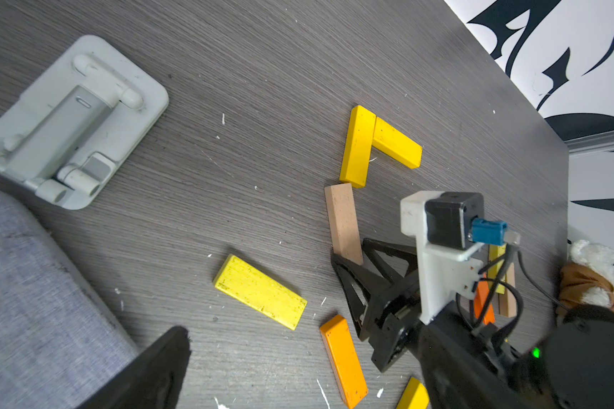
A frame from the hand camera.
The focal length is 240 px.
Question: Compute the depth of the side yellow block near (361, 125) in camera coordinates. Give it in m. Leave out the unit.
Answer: 0.285

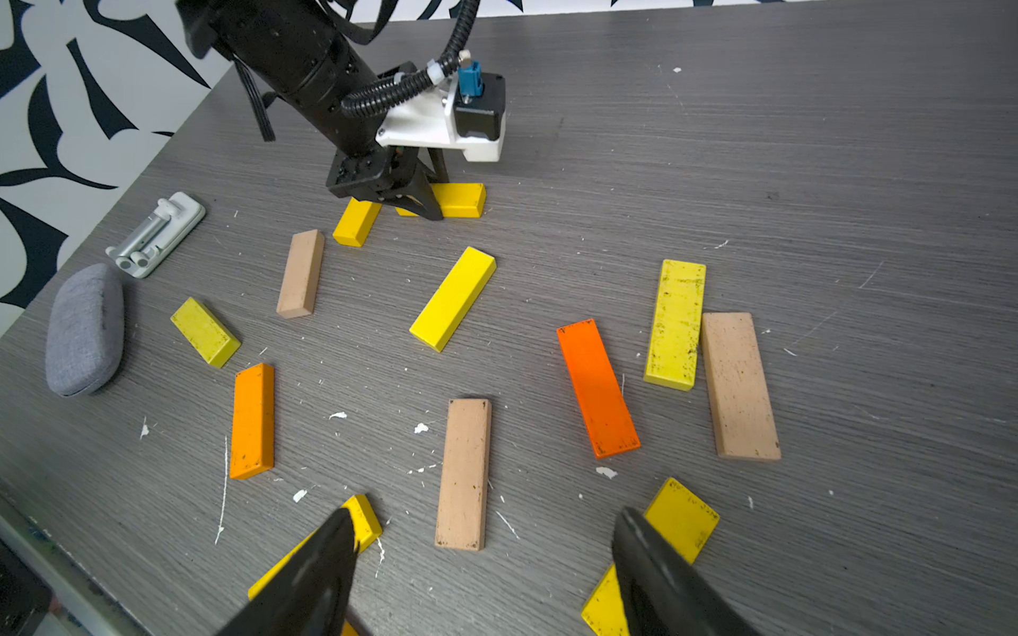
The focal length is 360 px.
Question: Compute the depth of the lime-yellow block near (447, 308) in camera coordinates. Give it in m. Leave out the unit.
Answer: 0.297

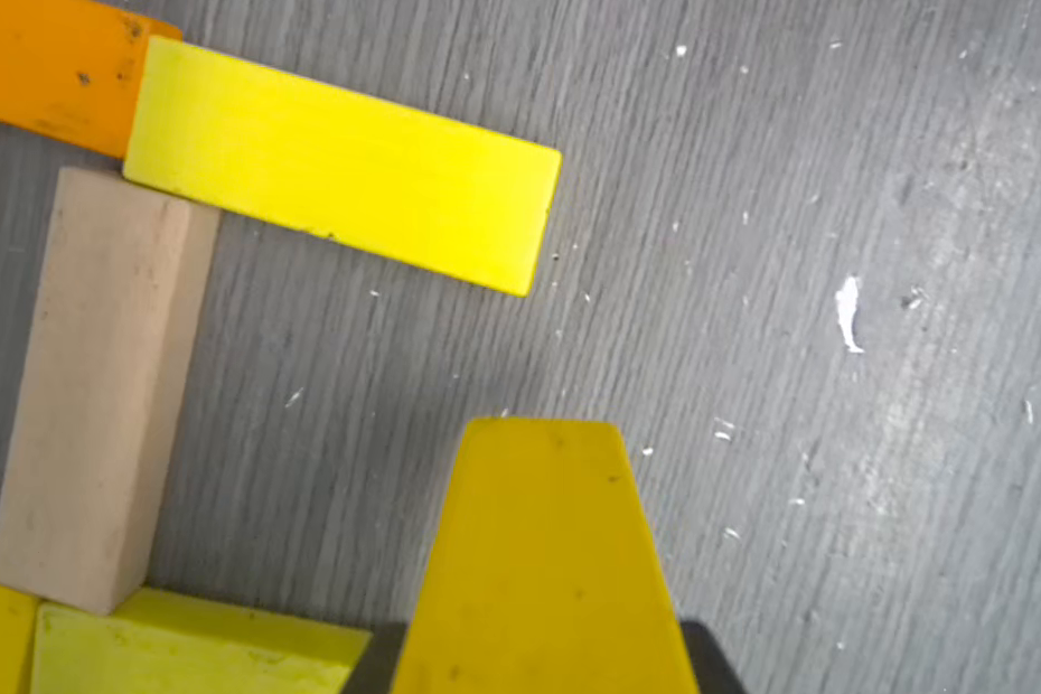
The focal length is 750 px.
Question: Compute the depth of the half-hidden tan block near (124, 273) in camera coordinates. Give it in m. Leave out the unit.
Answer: 0.158

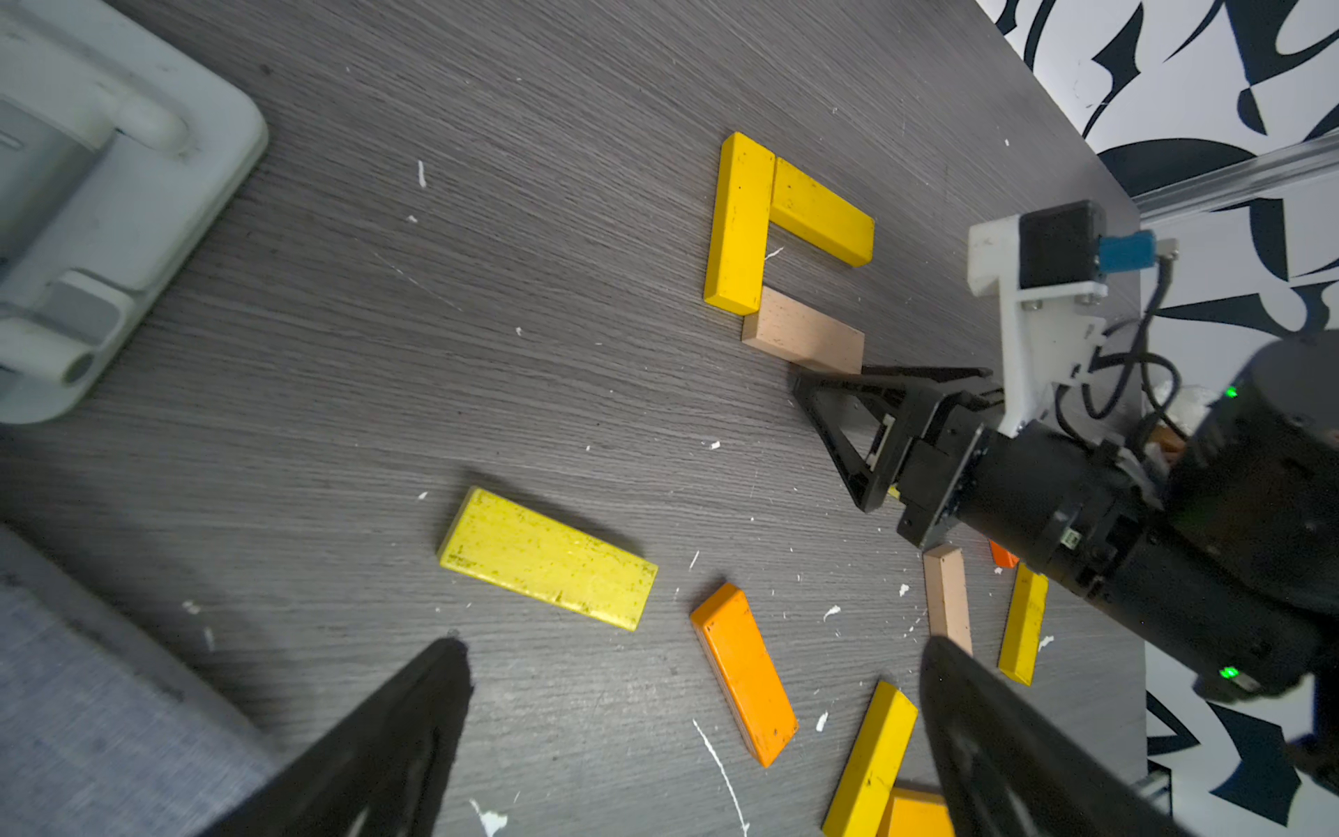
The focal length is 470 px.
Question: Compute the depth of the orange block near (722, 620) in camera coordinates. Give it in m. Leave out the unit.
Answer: 0.231

